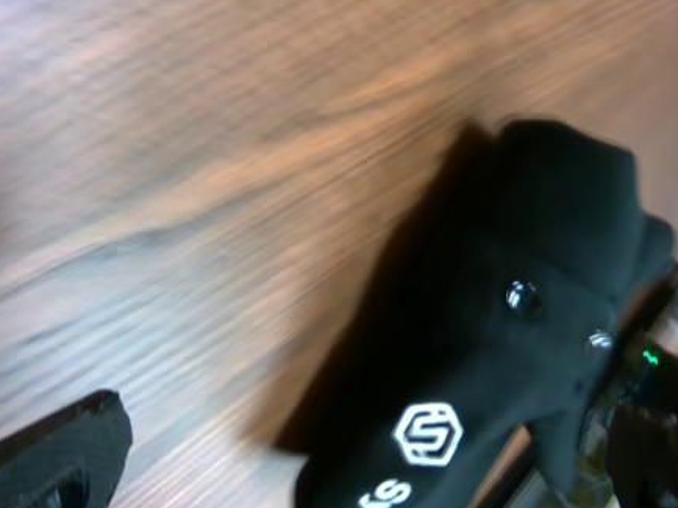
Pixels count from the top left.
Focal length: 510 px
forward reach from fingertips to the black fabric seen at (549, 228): 0.091m.
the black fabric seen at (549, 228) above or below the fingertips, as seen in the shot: Above.
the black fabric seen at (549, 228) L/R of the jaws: Right.
